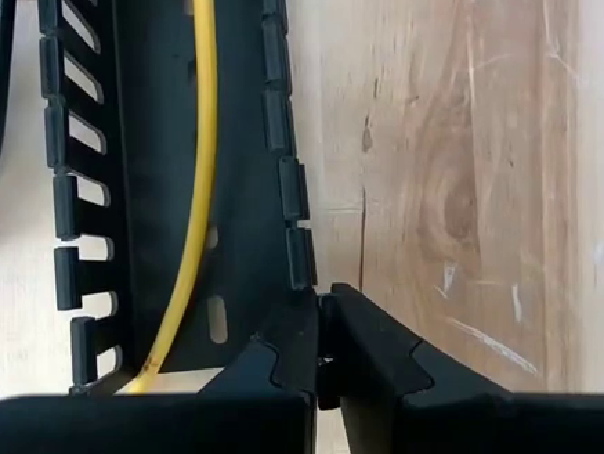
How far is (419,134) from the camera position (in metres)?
0.135

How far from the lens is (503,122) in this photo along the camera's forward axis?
133mm

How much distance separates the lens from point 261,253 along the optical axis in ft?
0.438

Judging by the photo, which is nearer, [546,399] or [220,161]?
[546,399]

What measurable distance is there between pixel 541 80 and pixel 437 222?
51mm

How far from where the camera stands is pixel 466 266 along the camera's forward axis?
131 millimetres

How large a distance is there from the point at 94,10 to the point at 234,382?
0.124 meters

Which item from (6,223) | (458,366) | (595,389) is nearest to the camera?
(458,366)

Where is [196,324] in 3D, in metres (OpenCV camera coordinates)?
(-0.032, 0.029, 0.134)

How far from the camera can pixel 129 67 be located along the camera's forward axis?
14.0cm

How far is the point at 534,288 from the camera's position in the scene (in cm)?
12.9

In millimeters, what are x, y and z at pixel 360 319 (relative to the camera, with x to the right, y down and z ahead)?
(11, 17, 85)

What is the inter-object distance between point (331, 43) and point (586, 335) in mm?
113

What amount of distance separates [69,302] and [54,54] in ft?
0.204

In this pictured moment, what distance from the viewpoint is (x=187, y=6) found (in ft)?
0.460

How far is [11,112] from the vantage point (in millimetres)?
148

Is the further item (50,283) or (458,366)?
(50,283)

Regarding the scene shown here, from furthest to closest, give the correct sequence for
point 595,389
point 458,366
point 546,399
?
1. point 595,389
2. point 458,366
3. point 546,399

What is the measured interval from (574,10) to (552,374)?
105 millimetres

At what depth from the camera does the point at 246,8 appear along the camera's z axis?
0.138m

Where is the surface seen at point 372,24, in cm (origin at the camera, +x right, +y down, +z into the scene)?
(2.2, -6.2, 13.8)

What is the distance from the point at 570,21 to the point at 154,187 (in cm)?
13.3

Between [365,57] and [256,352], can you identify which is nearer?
[256,352]
